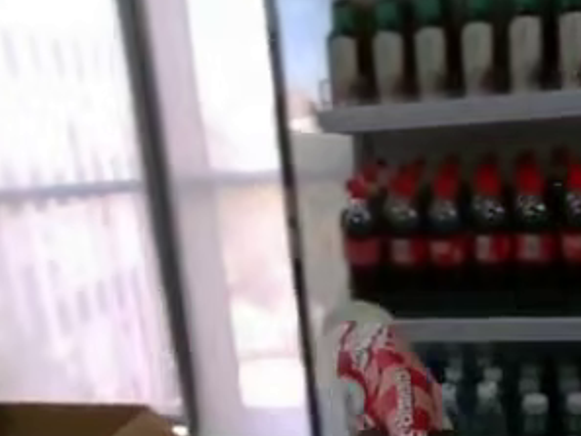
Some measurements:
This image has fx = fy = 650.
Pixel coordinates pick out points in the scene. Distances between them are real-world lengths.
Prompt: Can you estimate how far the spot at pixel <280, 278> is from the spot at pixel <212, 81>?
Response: 0.58 metres

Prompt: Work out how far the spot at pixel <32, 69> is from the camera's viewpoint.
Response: 2.05 metres

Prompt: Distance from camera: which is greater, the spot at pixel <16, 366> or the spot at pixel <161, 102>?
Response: the spot at pixel <16, 366>

